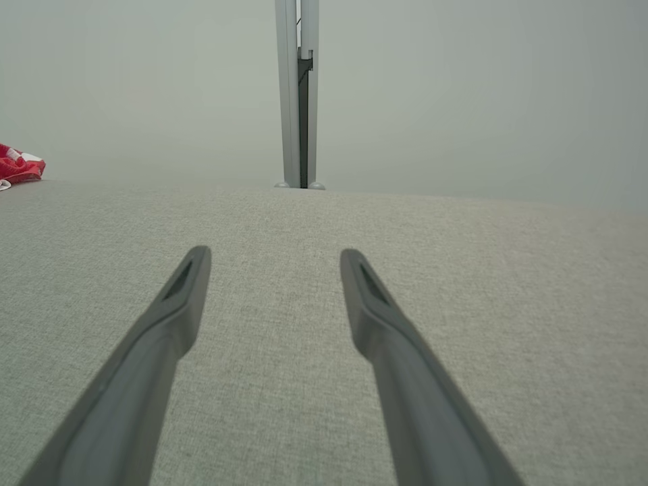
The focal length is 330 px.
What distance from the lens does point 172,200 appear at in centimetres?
38.9

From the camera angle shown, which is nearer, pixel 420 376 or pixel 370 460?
pixel 420 376

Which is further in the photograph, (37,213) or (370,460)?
(37,213)

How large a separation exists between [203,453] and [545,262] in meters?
0.291

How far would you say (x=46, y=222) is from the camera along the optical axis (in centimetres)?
33.2

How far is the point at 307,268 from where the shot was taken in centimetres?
27.2

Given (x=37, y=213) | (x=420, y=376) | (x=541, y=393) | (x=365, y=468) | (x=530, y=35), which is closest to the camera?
(x=420, y=376)

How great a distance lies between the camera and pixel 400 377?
0.070 metres

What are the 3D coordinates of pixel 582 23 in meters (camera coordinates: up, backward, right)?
(0.342, -0.540, 0.401)

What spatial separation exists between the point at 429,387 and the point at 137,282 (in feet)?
0.817

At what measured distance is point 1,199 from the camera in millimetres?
396

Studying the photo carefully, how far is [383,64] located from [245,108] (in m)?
0.272

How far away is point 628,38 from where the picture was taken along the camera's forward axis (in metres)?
0.543

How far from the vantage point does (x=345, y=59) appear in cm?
60.1

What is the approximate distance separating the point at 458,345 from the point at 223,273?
6.85 inches

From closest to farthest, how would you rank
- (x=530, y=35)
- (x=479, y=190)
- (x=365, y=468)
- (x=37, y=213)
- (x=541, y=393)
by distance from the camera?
(x=365, y=468) → (x=541, y=393) → (x=37, y=213) → (x=530, y=35) → (x=479, y=190)

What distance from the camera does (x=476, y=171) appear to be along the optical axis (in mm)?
686

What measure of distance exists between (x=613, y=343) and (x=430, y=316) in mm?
111

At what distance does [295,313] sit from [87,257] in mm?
203

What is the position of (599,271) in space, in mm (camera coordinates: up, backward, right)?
(-23, -290, 221)

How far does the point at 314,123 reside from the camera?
0.668 metres

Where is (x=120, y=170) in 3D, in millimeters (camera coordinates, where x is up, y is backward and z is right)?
(180, -750, -499)

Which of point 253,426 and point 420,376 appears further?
point 253,426
